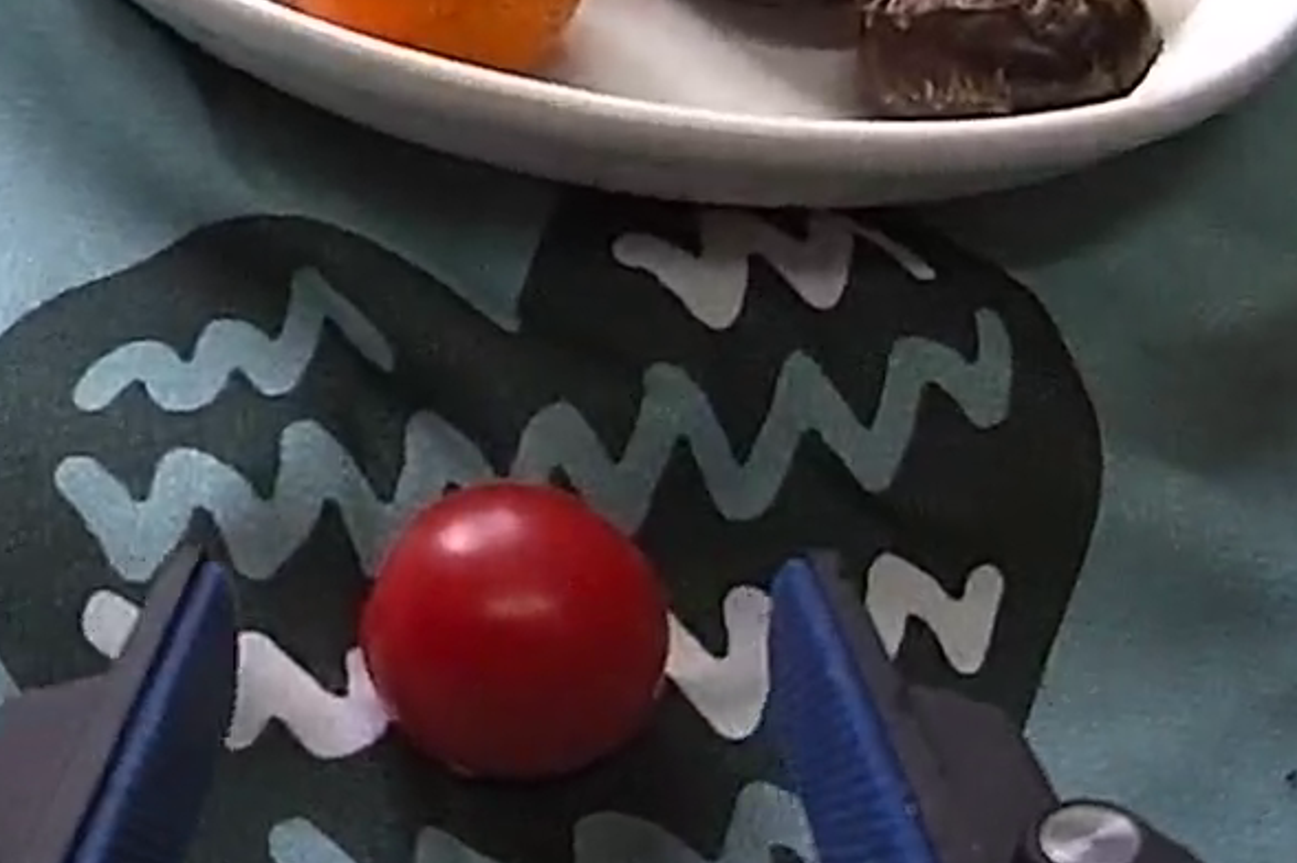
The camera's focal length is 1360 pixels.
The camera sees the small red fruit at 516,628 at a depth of 0.128 m.
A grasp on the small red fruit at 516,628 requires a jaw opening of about 0.031 m.
